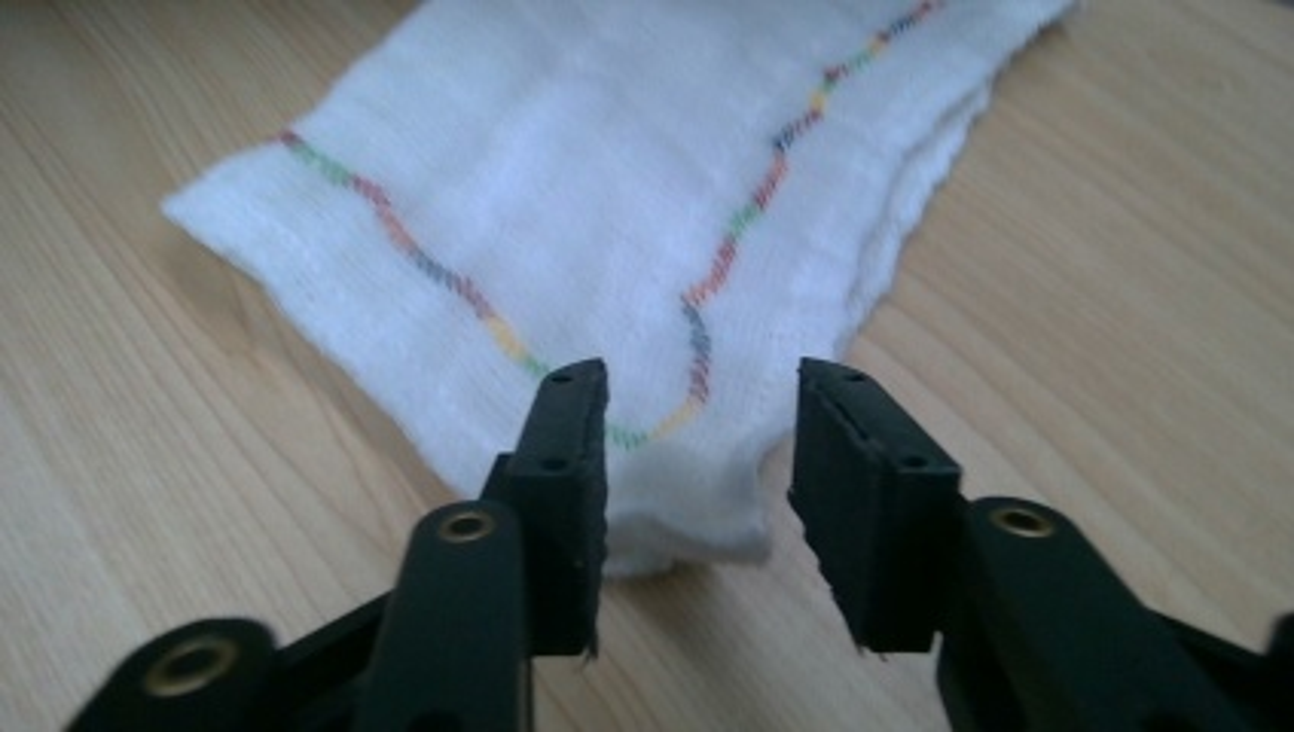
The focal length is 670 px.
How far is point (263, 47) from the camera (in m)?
0.182
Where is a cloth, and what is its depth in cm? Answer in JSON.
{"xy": [618, 181], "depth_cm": 16.6}
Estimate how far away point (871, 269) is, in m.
0.174
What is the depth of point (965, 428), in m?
0.156
